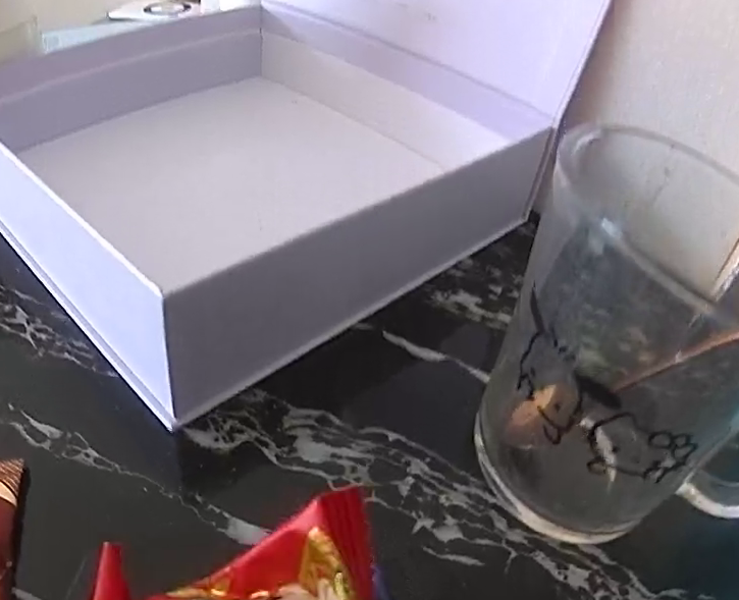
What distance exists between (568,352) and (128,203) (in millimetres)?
222

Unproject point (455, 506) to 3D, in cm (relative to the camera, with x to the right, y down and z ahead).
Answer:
(3.0, 6.6, 19.6)

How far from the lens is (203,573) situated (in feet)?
0.53

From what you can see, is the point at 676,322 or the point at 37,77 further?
the point at 37,77

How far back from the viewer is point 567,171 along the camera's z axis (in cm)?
14.3

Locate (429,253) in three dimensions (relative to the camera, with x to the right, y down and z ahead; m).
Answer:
(0.026, -0.020, 0.265)

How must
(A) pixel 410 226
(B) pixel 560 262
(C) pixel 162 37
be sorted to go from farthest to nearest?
(C) pixel 162 37, (A) pixel 410 226, (B) pixel 560 262

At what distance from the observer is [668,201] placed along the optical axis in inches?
7.23

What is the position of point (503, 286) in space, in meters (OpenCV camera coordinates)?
(0.062, -0.007, 0.288)

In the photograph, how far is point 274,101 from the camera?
391mm

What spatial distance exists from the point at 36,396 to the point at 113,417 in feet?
0.10

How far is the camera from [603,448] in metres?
0.15

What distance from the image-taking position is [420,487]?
0.20 meters

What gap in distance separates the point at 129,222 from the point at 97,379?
95 millimetres

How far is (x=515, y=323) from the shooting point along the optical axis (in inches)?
7.00

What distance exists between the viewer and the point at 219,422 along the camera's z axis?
0.669 ft

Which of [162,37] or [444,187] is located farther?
[162,37]

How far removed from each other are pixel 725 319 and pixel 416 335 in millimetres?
148

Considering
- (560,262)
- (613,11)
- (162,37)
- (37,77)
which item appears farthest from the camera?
(162,37)

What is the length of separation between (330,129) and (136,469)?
247 mm

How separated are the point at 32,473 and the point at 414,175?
24.7 cm

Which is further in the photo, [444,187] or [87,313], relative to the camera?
[444,187]

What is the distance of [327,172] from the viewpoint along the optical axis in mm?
330
